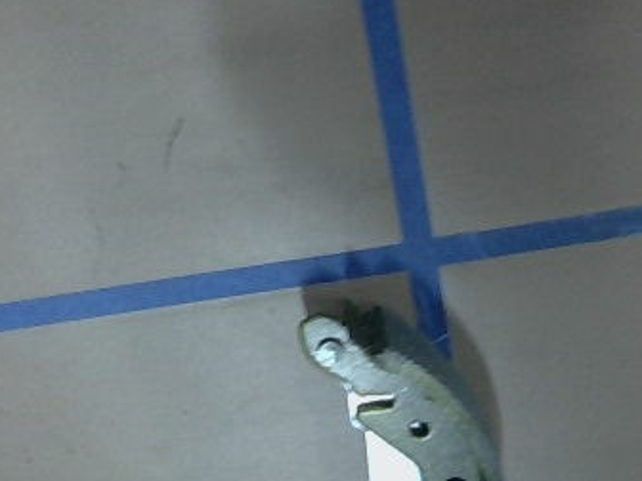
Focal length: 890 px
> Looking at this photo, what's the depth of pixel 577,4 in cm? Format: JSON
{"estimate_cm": 26.1}
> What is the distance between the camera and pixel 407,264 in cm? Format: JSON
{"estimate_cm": 29.0}
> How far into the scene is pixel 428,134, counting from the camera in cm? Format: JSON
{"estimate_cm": 27.5}
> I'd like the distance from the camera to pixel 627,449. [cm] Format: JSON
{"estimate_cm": 31.7}
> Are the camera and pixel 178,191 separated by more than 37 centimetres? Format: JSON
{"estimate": false}
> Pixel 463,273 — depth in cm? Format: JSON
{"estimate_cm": 29.2}
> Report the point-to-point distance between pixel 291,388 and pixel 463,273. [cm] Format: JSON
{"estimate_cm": 7.1}
